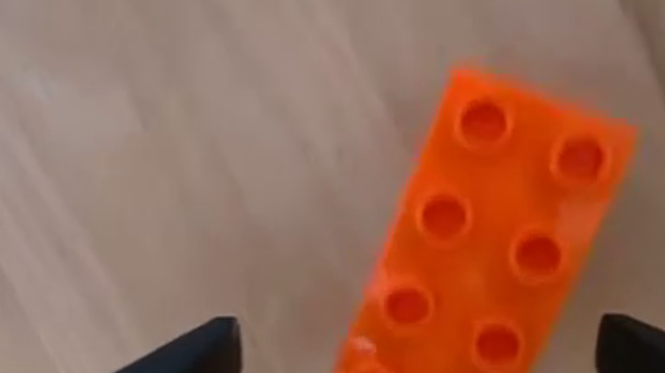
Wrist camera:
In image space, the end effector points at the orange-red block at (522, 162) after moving up.
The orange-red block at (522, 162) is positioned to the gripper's right.
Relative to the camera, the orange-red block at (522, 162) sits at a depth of 9 centimetres.
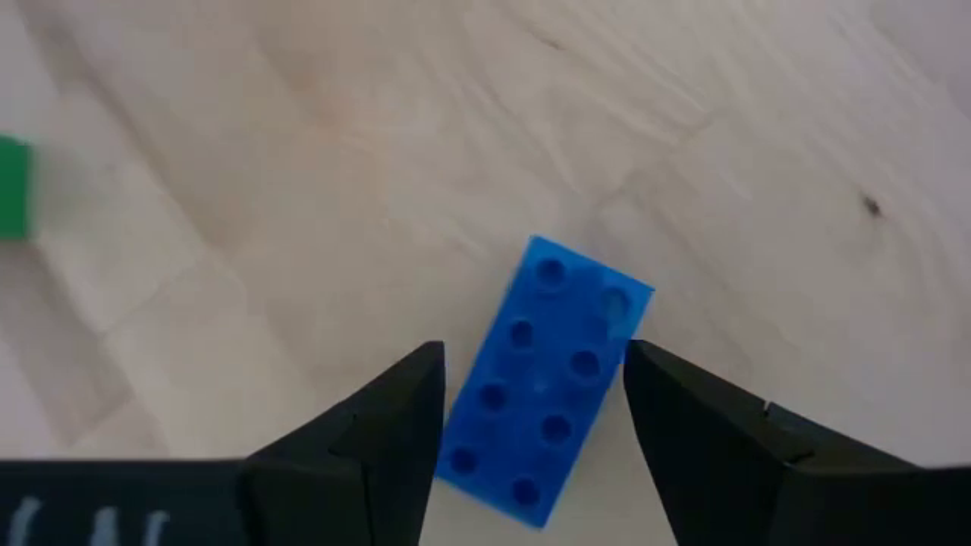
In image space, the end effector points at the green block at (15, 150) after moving up.
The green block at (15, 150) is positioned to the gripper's left.
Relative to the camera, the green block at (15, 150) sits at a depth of 16 centimetres.
